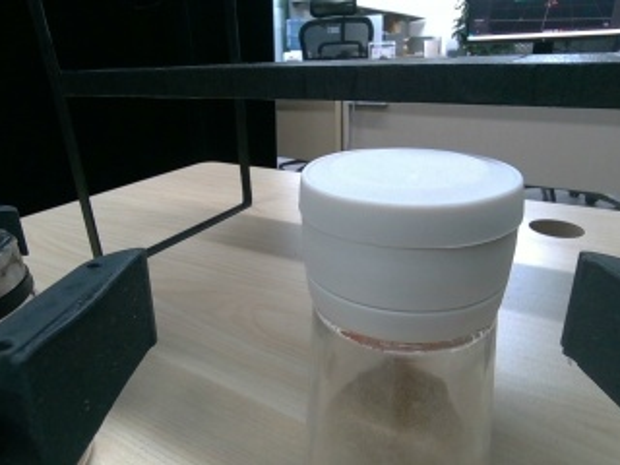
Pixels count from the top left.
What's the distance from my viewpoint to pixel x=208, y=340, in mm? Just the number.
280
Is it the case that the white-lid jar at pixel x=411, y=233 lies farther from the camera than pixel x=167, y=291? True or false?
false
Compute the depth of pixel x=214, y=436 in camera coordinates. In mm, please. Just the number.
209
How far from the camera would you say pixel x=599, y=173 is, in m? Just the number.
1.434
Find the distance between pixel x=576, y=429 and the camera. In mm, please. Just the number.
206
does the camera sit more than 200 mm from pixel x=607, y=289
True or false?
false
